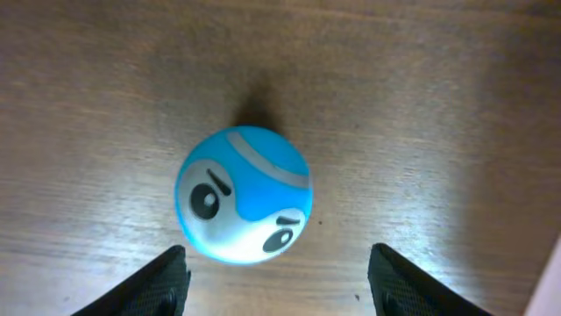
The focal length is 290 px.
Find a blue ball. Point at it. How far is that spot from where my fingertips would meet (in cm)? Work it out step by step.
Where the fingertips would meet: pixel (279, 259), depth: about 9.5 cm
Blue ball: pixel (244, 197), depth: about 10.0 cm
Forward = object depth - fingertip depth = 10.0 - 9.5 = 0.5 cm
Right of the fingertips: about -1.2 cm
Down from the fingertips: about -2.0 cm
Total distance = sqrt(forward^2 + right^2 + down^2) = sqrt(0.5^2 + (-1.2)^2 + (-2.0)^2) = 2.4 cm
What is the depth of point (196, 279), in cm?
19.4
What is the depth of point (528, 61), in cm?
12.6
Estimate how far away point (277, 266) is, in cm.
18.3
